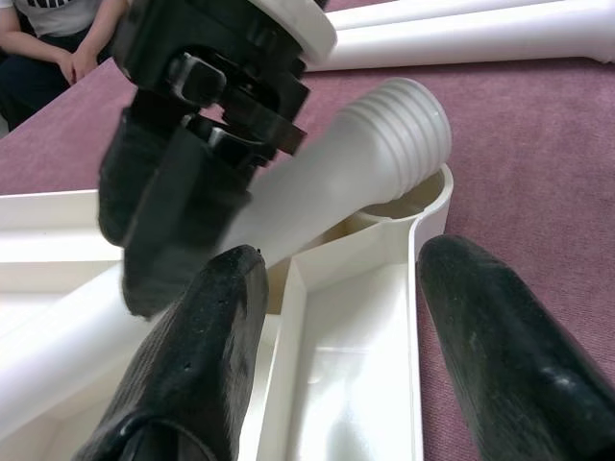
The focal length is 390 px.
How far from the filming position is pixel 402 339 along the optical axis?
191 millimetres

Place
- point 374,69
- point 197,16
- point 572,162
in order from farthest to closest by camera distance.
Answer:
point 374,69
point 572,162
point 197,16

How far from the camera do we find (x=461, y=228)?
0.754ft

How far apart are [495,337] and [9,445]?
0.218m

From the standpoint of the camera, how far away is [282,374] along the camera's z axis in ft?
0.587

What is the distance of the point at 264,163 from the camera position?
12.4 cm

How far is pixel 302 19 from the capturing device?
114mm

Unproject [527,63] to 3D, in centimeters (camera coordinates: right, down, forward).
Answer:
(18.5, -14.2, 32.3)

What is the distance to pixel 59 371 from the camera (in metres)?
0.152

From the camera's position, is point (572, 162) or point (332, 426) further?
point (572, 162)

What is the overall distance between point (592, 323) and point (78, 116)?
537 millimetres

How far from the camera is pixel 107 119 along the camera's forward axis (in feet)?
1.453

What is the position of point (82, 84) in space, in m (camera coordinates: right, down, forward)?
(-0.318, -0.204, 0.532)

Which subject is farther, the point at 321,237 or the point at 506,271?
the point at 321,237

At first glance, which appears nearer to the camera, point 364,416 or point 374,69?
point 364,416

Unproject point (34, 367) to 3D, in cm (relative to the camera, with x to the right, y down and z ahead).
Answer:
(-10.9, 5.5, 15.0)

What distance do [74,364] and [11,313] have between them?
0.475ft

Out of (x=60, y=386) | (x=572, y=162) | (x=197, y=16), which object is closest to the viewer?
(x=197, y=16)

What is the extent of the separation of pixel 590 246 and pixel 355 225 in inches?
5.01

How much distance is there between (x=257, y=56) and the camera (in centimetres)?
11.5

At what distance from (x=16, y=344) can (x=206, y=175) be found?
0.115 meters

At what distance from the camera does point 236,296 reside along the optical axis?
70 mm

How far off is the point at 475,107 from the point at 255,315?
0.285 metres
